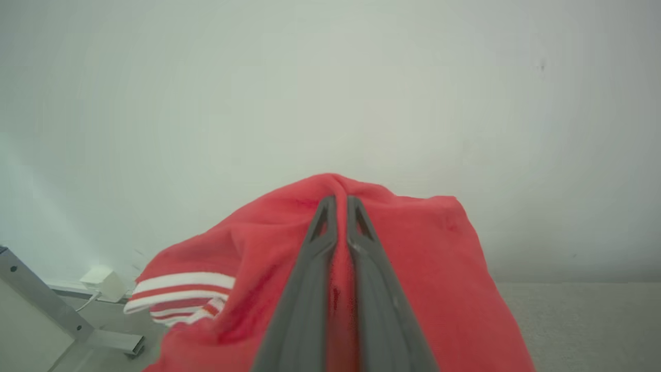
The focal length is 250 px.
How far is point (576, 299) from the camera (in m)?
0.273
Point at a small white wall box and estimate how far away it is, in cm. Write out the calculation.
Location: (101, 280)
Edge pixels: (90, 269), (120, 299)
Apparent span = √((120 − 90)² + (299 − 269)²) = 42 px
Physical span ≈ 12.0 cm
Depth = focal length × physical span / apparent span = 250 × 12.0 / 42 = 71.4 cm
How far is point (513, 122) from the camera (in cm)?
34.1
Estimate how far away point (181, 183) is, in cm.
48.5
